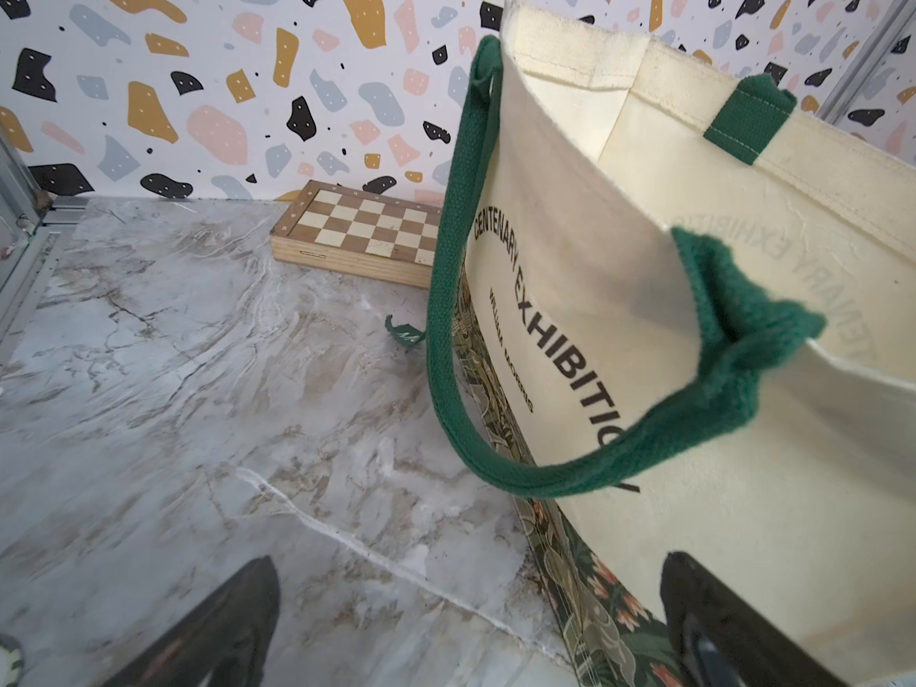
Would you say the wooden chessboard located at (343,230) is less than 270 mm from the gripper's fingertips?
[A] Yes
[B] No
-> B
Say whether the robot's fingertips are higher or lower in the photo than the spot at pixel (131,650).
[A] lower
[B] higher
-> B
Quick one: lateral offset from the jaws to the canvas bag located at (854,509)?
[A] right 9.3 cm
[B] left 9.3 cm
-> A
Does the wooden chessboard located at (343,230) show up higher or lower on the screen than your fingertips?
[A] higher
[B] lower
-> A
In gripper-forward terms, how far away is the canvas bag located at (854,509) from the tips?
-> 0.6 cm.
